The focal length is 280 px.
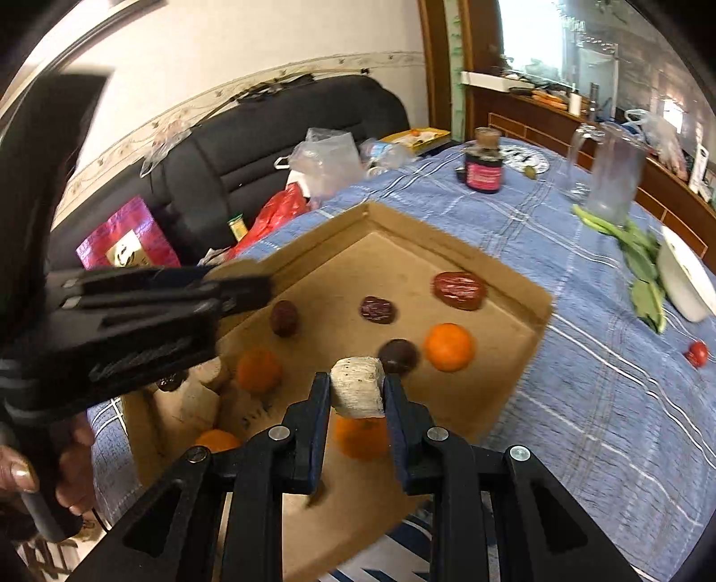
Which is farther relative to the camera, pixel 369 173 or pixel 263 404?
pixel 369 173

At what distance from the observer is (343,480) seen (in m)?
0.145

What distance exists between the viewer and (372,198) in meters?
0.319

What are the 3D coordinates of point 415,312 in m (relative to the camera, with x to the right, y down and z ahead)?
(0.050, 0.003, 0.217)

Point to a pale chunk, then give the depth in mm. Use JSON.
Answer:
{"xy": [358, 392], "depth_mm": 114}

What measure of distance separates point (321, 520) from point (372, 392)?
0.098 m

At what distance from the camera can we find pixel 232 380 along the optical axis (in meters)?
0.198

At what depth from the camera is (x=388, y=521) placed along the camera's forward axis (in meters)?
0.106

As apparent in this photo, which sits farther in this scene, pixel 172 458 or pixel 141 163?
pixel 141 163

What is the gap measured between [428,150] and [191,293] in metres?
1.089

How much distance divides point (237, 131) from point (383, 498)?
109.4cm

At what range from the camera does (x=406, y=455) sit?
2.61 inches

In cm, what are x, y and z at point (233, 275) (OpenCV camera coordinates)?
(-6.8, -1.9, 14.5)

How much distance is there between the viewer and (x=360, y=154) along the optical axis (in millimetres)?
896

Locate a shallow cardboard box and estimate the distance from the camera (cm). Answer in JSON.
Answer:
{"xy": [448, 250], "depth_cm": 22.4}

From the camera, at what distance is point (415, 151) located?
2.860 feet

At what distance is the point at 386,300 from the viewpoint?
0.210 m

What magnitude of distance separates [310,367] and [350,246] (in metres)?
0.139

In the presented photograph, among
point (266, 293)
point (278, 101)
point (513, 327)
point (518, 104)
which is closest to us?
point (266, 293)
